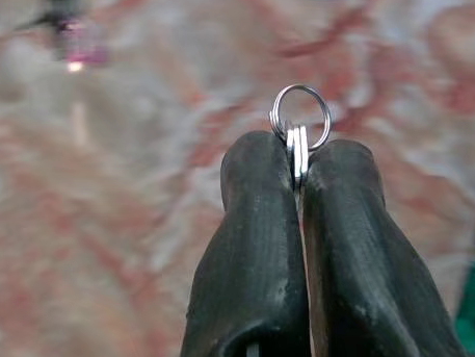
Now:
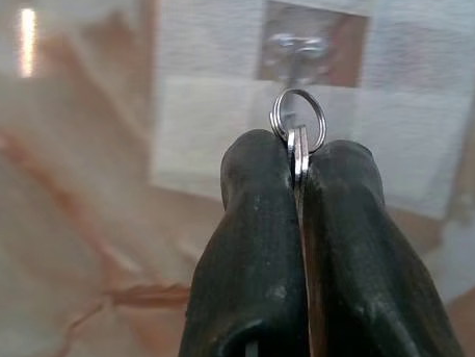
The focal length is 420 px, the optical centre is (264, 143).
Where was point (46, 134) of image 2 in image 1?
out of view
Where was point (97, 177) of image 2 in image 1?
out of view
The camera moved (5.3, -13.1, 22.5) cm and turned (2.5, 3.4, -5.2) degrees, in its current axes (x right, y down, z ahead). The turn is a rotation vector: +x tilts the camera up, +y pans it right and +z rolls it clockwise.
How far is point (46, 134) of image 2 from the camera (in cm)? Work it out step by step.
Same point in image 1: out of view, so can't triangulate
Depth by eye ~ 14.3 cm
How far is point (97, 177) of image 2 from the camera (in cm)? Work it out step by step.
Same point in image 1: out of view, so can't triangulate
Depth by eye ~ 14.5 cm
